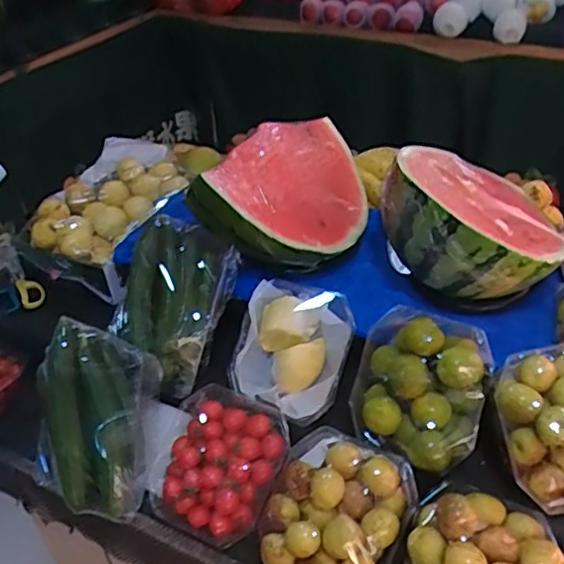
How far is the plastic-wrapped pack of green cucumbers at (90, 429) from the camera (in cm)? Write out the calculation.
Edges: (88, 325), (86, 512)
Real size ≈ 22.2 cm
Size in the image = sqrt((88 - 86)^2 + (512 - 325)^2) = 187 px
Focal length ≈ 600 px
Depth = focal length * real size / size in the image = 600 * 22.2 / 187 = 71.2 cm
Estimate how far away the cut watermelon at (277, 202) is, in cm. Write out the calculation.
Edges: (185, 195), (366, 195)
Real size ≈ 23.2 cm
Size in the image = 366 - 185 = 181 px
Depth = focal length * real size / size in the image = 600 * 23.2 / 181 = 76.9 cm
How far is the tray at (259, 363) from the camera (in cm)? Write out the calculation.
Edges: (320, 288), (282, 414)
Real size ≈ 15.8 cm
Size in the image = sqrt((320 - 282)^2 + (414 - 288)^2) = 132 px
Depth = focal length * real size / size in the image = 600 * 15.8 / 132 = 71.8 cm
